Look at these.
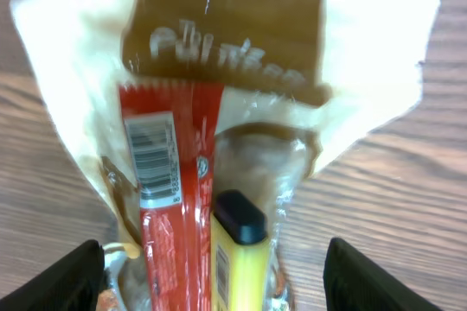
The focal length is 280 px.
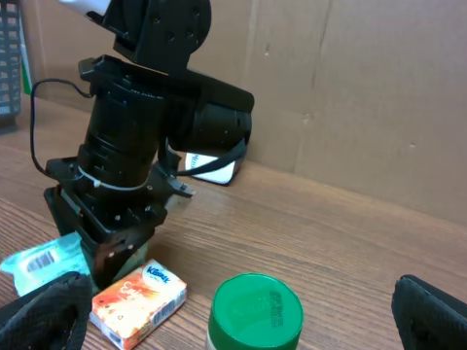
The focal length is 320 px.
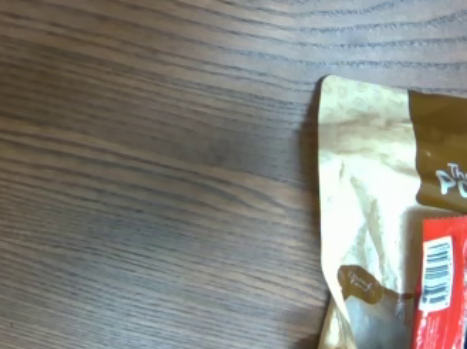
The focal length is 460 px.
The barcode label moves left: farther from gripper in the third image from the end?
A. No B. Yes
B.
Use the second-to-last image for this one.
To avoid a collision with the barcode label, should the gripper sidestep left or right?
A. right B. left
A.
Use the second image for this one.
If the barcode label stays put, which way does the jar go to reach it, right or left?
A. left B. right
A.
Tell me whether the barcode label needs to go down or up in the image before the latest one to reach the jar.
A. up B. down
B.
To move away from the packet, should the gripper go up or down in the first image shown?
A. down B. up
A.
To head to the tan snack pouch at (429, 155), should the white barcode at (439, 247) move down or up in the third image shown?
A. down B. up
B.
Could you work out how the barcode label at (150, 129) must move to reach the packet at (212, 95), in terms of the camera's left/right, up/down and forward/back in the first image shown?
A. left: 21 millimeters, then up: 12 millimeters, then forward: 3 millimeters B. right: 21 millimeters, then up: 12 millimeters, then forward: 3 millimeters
B.
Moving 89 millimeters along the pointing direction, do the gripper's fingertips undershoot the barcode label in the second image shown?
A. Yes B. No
A.
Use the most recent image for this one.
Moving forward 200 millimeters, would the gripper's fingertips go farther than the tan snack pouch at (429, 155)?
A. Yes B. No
A.
